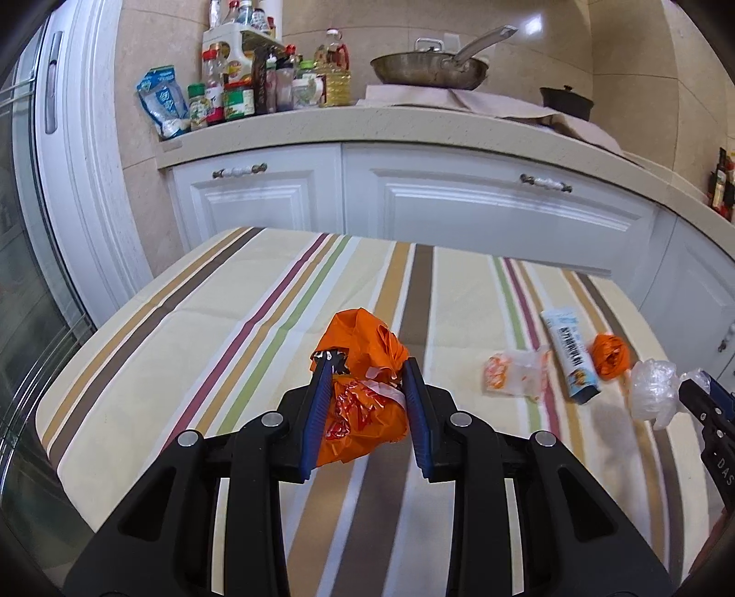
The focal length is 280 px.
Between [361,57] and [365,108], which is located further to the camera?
[361,57]

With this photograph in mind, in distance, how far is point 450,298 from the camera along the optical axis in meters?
0.33

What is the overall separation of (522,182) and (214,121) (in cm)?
63.5

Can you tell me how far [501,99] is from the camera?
44.9 cm

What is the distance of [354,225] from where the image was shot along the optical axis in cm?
55.1

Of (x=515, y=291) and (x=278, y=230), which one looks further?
(x=278, y=230)

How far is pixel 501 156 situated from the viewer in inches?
16.78

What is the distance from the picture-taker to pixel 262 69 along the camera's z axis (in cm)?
42.5

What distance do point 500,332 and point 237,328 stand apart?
11.26 inches

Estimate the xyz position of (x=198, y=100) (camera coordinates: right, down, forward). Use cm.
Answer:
(-34.9, -40.1, 39.5)

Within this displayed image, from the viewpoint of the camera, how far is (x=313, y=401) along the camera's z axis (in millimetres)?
89

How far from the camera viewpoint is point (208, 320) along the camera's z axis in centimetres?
29.3

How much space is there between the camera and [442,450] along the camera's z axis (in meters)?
0.07

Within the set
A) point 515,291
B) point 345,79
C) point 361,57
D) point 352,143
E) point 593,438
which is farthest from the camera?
point 361,57

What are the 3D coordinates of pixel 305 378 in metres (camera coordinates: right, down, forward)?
(-0.055, 0.071, 0.237)

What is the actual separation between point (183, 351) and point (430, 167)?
471 millimetres

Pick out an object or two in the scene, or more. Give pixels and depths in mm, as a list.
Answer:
- striped tabletop (183, 330): 277 mm
- blue-and-white tube (569, 356): 219 mm
- small orange wad (609, 356): 207 mm
- crumpled orange bag (363, 399): 107 mm

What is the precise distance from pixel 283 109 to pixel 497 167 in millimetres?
446
